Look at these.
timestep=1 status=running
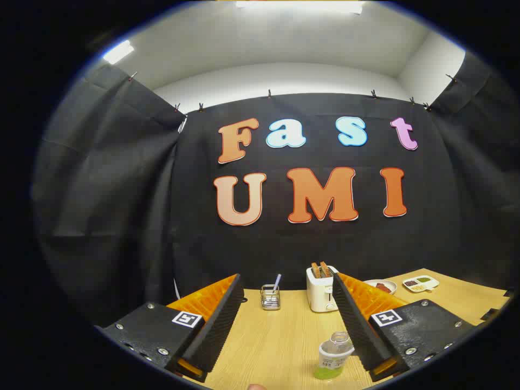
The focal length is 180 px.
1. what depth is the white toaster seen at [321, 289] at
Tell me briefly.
Approximately 47.8 centimetres.
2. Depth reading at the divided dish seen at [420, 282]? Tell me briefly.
It's about 43.5 centimetres away.
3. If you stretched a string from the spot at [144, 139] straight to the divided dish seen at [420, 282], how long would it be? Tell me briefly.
Best guess: 173.5 centimetres.
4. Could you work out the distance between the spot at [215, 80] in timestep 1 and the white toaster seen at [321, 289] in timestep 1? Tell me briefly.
Just about 197.4 centimetres.
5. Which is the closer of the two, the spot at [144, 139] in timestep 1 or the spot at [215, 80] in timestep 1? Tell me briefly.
The spot at [144, 139] in timestep 1 is in front.
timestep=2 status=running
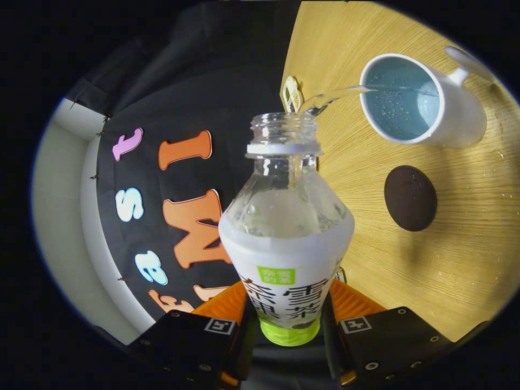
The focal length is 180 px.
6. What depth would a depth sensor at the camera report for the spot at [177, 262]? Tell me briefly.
That's 74.4 centimetres.
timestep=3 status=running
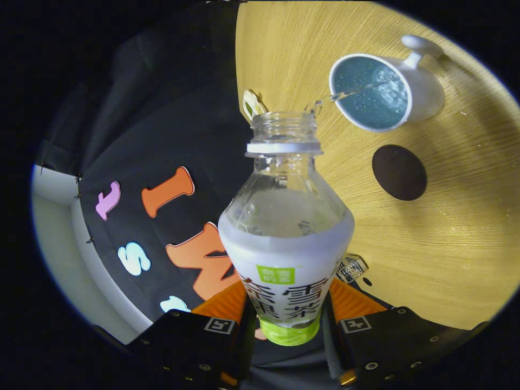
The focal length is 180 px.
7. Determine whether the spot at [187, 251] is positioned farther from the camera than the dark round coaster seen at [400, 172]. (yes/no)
Yes
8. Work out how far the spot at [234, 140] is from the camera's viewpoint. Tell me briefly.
I'd say 80.8 centimetres.
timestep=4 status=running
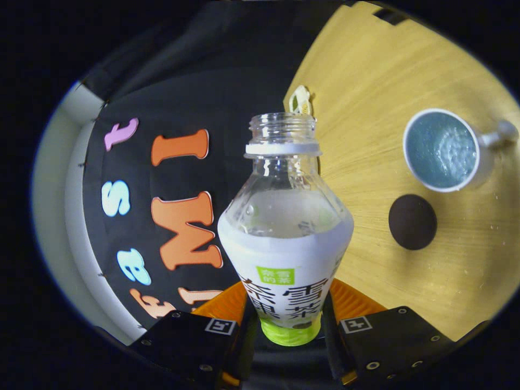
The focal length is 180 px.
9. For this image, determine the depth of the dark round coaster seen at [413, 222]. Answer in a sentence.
The dark round coaster seen at [413, 222] sits about 19.4 centimetres away.
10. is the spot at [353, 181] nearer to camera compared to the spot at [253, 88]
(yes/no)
Yes
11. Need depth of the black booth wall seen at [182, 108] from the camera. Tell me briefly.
Depth: 79.5 centimetres.
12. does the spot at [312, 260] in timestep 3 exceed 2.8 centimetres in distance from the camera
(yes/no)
Yes
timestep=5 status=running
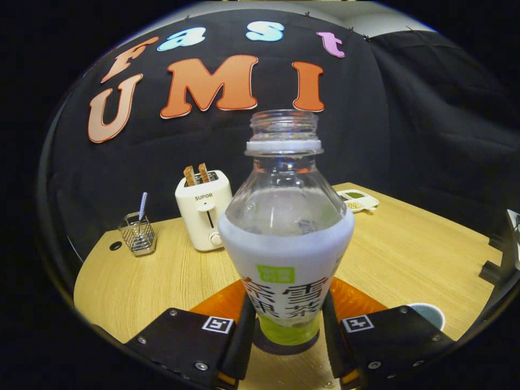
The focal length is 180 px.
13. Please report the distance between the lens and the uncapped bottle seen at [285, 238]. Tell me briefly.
5.9 centimetres, roughly.
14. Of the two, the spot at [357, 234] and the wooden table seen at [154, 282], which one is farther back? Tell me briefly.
Farther: the spot at [357, 234]
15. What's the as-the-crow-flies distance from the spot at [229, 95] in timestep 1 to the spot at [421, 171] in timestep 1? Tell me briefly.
Somewhere around 156.3 centimetres.
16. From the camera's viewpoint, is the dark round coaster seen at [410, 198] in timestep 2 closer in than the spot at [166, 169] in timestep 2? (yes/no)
Yes
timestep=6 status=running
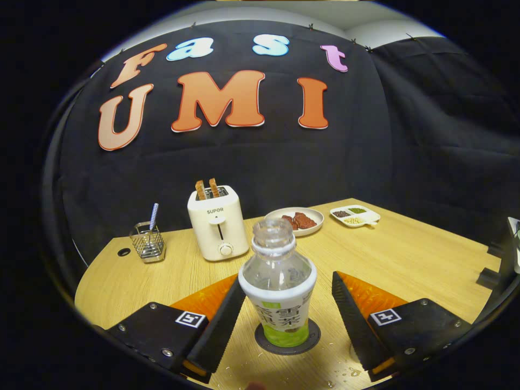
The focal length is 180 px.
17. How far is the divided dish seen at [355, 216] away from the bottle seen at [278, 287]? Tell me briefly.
They're about 52.9 centimetres apart.
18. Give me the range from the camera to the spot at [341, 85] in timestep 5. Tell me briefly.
The depth is 66.3 centimetres.
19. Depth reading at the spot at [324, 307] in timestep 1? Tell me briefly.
The depth is 45.8 centimetres.
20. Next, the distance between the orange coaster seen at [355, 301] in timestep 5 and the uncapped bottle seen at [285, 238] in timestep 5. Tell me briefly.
That's roughly 7.6 centimetres.
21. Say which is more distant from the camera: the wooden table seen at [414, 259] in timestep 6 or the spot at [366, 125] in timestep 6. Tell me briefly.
The farther one is the spot at [366, 125] in timestep 6.
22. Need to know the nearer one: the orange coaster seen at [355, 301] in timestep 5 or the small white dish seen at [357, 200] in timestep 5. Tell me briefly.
The orange coaster, by the look of it.
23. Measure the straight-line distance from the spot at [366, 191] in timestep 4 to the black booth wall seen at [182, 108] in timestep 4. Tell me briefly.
About 97.4 centimetres, straight-line.
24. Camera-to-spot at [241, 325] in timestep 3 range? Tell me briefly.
It's 7.0 centimetres away.
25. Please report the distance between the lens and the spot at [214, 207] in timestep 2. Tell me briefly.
Close to 75.0 centimetres.
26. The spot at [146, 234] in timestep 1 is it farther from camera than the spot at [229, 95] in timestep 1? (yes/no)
No
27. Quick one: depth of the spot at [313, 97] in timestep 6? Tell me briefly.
Approximately 67.5 centimetres.
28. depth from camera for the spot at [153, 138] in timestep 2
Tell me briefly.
Roughly 83.9 centimetres from the viewpoint.
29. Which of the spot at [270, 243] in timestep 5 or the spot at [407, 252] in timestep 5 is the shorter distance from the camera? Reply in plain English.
The spot at [270, 243] in timestep 5, by the look of it.
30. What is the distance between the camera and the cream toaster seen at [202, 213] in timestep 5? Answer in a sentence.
The camera is 33.4 centimetres from the cream toaster seen at [202, 213] in timestep 5.
